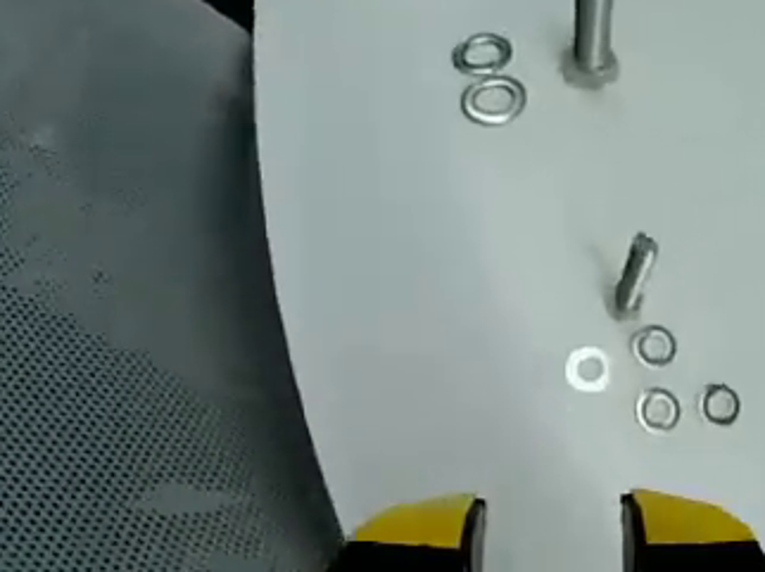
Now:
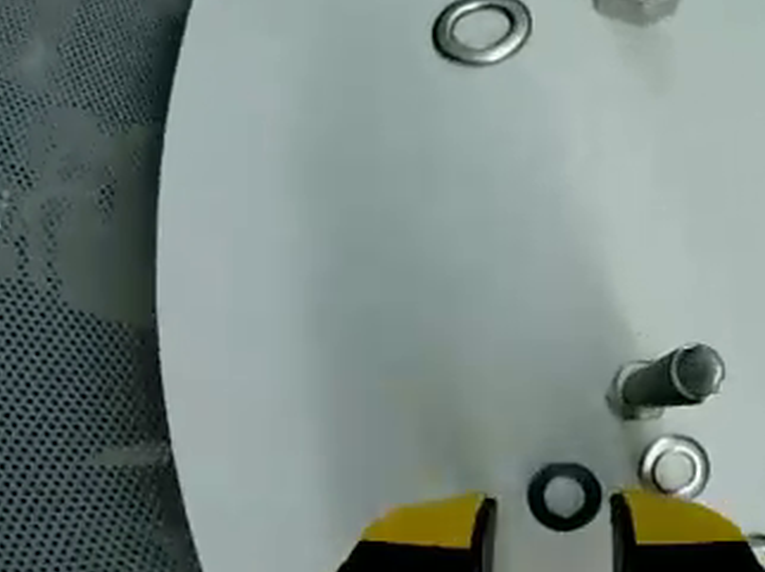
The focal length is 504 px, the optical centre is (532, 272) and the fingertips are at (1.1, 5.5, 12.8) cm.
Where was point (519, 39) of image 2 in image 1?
[517, 106]
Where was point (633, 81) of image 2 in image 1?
[599, 129]
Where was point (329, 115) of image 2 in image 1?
[393, 164]
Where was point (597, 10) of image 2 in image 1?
[566, 82]
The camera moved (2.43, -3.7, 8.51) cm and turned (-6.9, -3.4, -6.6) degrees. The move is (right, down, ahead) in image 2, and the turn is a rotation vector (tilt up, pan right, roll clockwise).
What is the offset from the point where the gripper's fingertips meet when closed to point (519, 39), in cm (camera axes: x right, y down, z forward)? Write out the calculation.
In image 1: (517, 106)
Lens distortion: significant, but it mostly cancels in the depth
With the camera's turn undone = (517, 106) rotated by (6.9, 3.4, 6.6) degrees = (571, 37)
Disparity in x = 571 - 519 = 52 px
Pixels from centre = 571 - 532 = 39 px
Depth = (focal length * move right - pixels from centre * move ahead) / disparity = (504 * 2.43 - 39 * 8.51) / 52 = (1224.72 - 331.89) / 52 = 892.83 / 52 = 17.2 cm
Right of the camera ≈ -0.5 cm
Down from the camera ≈ -8.7 cm
From the fingertips = (right, down, depth) - fingertips = (-0.5, -8.7, 17.2) - (1.1, 5.5, 12.8) = (-1.6, -14.2, 4.4) cm
If I closed now, would that point be between the fingertips? no
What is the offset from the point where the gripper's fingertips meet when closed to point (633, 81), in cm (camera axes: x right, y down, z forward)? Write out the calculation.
In image 1: (599, 129)
Lens distortion: too large to triangulate
Depth ≈ 15.6 cm
Right of the camera ≈ 3.3 cm
Down from the camera ≈ -6.3 cm
From the fingertips = (right, down, depth) - fingertips = (3.3, -6.3, 15.6) - (1.1, 5.5, 12.8) = (2.2, -11.8, 2.8) cm
If I closed now, would that point be between the fingertips? no
